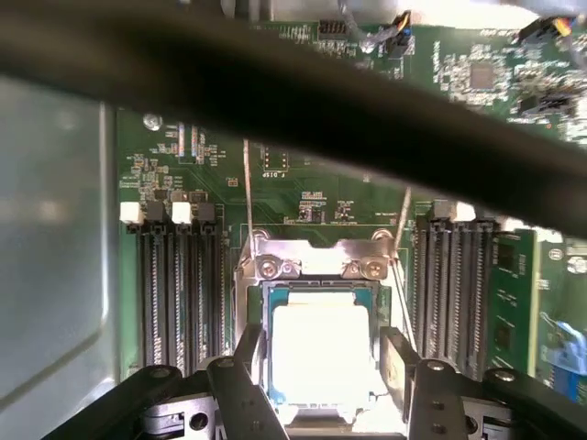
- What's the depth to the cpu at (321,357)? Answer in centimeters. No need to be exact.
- 16 centimeters
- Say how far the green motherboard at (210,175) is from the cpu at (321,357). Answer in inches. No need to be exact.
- 4 inches
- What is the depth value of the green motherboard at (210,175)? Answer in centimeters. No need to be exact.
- 16 centimeters
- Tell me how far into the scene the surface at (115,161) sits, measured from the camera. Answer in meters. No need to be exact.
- 0.16 meters
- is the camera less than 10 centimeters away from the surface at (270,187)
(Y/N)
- N
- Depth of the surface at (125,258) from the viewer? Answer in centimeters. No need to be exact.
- 16 centimeters
